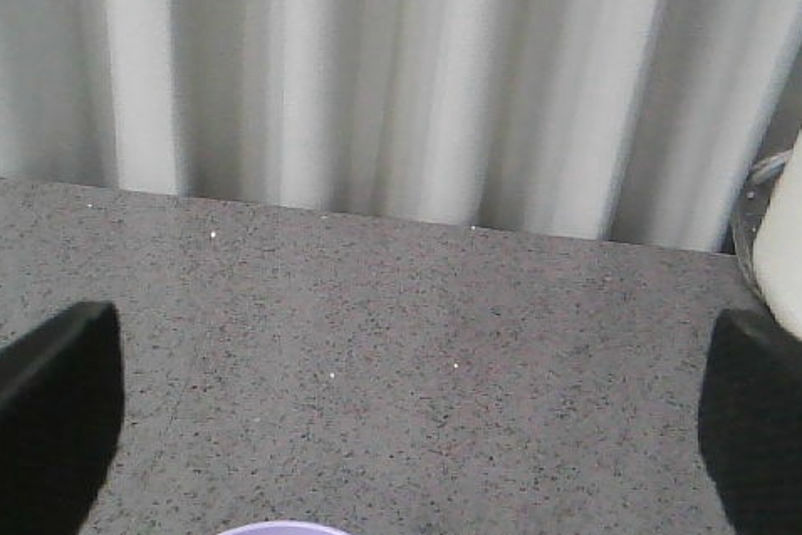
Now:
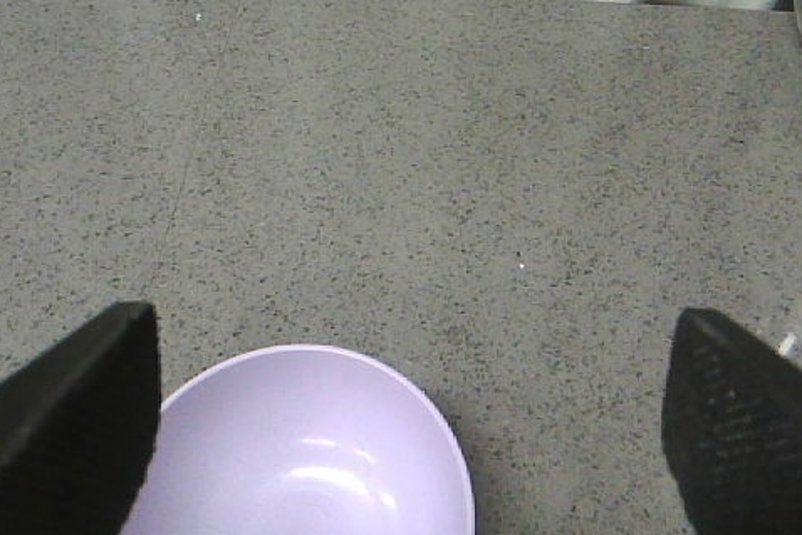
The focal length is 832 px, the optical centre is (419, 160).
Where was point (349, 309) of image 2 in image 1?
[332, 503]
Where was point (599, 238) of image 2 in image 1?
[565, 448]
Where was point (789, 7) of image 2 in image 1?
[731, 251]
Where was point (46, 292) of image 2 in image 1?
hidden
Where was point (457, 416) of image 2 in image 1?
out of view
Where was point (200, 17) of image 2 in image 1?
[215, 234]
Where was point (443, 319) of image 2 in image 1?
[420, 516]
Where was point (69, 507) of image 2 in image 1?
on the gripper
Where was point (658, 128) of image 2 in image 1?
[618, 350]
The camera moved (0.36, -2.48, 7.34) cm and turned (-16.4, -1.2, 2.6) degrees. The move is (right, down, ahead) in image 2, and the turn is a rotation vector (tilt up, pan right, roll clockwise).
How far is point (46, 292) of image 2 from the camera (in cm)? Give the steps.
Match in image 1: hidden, so can't triangulate
Depth: about 43.7 cm
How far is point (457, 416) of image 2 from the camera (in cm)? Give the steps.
Match in image 1: out of view, so can't triangulate
Depth: about 39.7 cm
